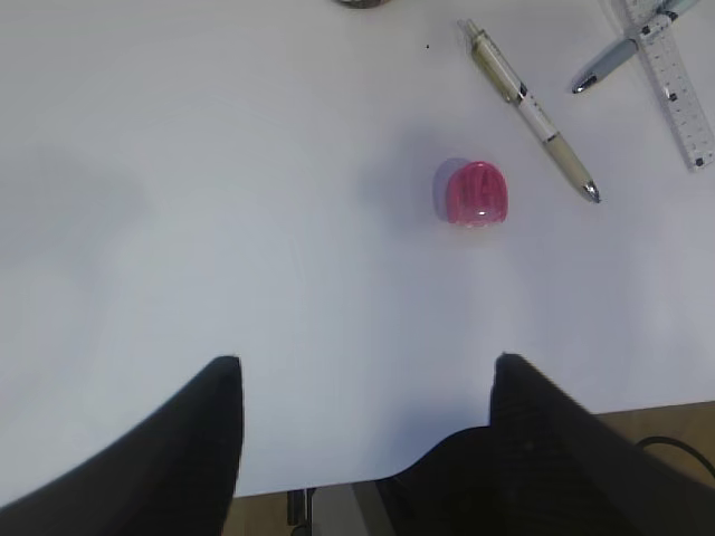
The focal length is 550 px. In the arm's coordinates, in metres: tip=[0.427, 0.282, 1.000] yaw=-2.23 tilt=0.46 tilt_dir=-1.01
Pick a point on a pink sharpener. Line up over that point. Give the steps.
Pink sharpener: at (477, 200)
Going straight down, the gripper lands at: (302, 323)
Offset right in the picture: about 0.108 m
Offset up in the picture: about 0.078 m
Picture right, in the arm's axes = (cos(yaw), sin(yaw)) = (cos(-2.23), sin(-2.23)) = (-0.612, -0.790)
Picture up, in the arm's axes = (-sin(yaw), cos(yaw)) = (0.790, -0.612)
Move = offset right * picture right + offset up * picture up = 0.108 * (-0.612, -0.790) + 0.078 * (0.790, -0.612) = (-0.004, -0.133) m
Target = tip + move = (0.427, 0.282) + (-0.004, -0.133) = (0.423, 0.149) m
Distance to move = sqrt((-0.004)^2 + (-0.133)^2) = 0.133 m
Lined up before the move (within 0.02 m)? 0.133 >= 0.02, so no
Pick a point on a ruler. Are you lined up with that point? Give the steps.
Ruler: at (674, 88)
Going straight down, the gripper lands at: (302, 323)
Offset right in the picture: about 0.256 m
Offset up in the picture: about 0.164 m
Picture right, in the arm's axes = (cos(yaw), sin(yaw)) = (cos(-2.23), sin(-2.23)) = (-0.612, -0.790)
Picture up, in the arm's axes = (-sin(yaw), cos(yaw)) = (0.790, -0.612)
Move = offset right * picture right + offset up * picture up = 0.256 * (-0.612, -0.790) + 0.164 * (0.790, -0.612) = (-0.027, -0.303) m
Target = tip + move = (0.427, 0.282) + (-0.027, -0.303) = (0.400, -0.021) m
Distance to move = sqrt((-0.027)^2 + (-0.303)^2) = 0.304 m
Lined up (within 0.02 m)? 0.304 >= 0.02, so no
